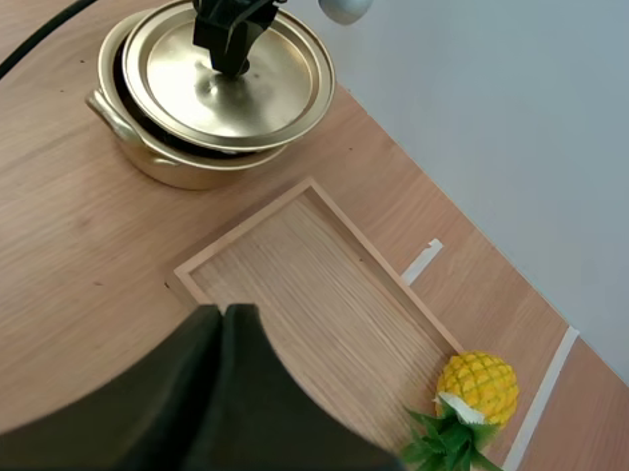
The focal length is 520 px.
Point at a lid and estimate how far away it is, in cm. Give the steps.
Location: (257, 111)
Opposite edges: (124, 65), (333, 90)
Apparent span = √((333 − 124)² + (90 − 65)²) = 210 px
Real span ≈ 16.8 cm
Depth = focal length × real span / apparent span = 520 × 16.8 / 210 = 41.6 cm
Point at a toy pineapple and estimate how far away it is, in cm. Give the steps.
Location: (476, 386)
Opposite edges: (412, 419), (500, 428)
Apparent span = √((500 − 412)² + (428 − 419)²) = 88 px
Real span ≈ 6.0 cm
Depth = focal length × real span / apparent span = 520 × 6.0 / 88 = 35.5 cm
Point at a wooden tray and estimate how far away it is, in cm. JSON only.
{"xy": [349, 328], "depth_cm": 42.3}
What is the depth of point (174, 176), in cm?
41.1
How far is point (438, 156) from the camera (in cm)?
54.8
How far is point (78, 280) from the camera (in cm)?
36.6
